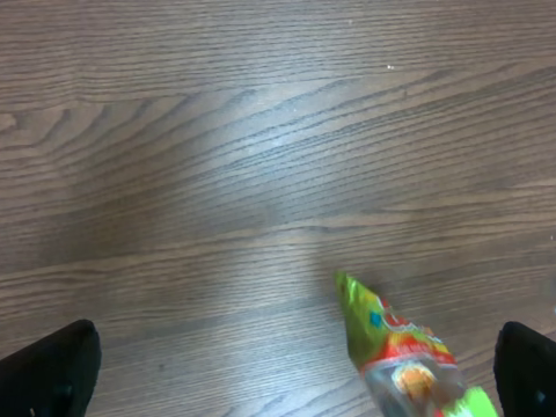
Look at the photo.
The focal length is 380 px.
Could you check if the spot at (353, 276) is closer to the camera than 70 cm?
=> Yes.
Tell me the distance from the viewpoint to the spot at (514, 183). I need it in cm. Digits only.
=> 36.9
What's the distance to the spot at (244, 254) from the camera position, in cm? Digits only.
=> 33.6
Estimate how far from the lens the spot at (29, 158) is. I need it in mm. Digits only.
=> 300
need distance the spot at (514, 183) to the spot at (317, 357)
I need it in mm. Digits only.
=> 262
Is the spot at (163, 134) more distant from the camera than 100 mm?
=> Yes.
